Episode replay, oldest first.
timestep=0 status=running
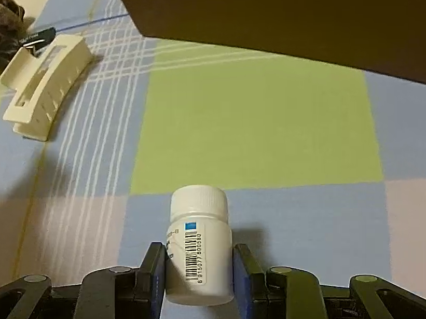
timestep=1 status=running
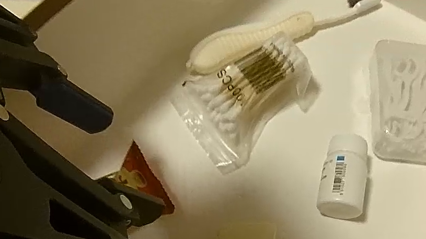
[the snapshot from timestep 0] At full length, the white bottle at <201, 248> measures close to four centimetres.
